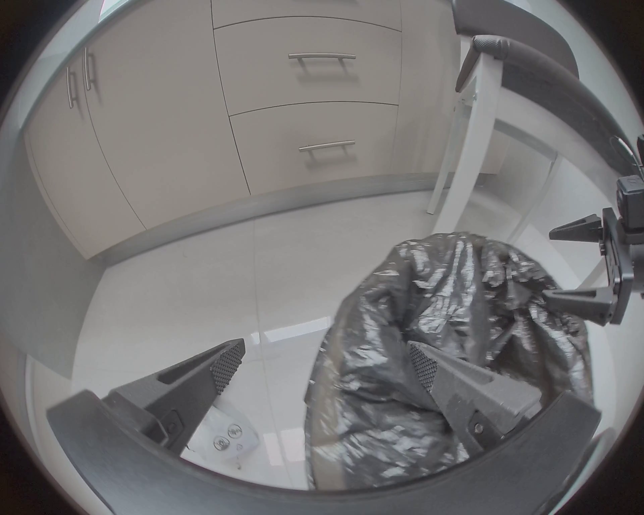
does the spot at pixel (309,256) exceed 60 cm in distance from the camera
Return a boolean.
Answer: false
